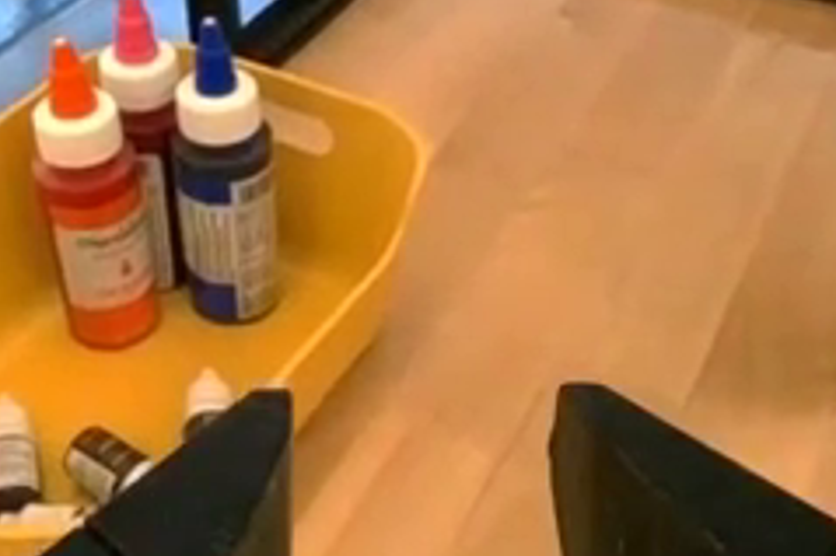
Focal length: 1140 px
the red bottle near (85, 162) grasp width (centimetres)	3.3
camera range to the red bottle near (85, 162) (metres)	0.371
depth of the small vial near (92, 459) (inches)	14.2
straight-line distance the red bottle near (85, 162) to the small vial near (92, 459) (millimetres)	96
